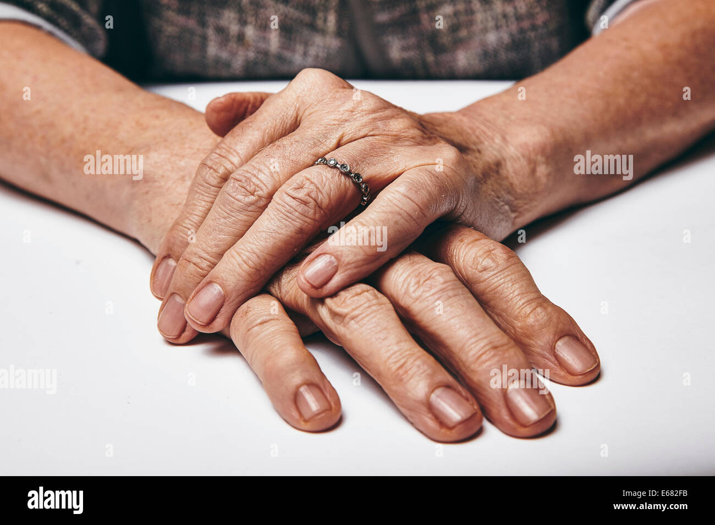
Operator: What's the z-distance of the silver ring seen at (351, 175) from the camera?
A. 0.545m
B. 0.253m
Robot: B
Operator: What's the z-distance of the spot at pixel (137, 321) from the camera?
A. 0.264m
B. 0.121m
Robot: A
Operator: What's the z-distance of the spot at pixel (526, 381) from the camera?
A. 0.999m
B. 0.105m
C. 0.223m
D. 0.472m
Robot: C
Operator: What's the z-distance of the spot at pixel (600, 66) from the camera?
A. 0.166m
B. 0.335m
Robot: B
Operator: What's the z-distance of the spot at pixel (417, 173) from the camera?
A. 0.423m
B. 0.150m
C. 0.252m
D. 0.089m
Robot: C
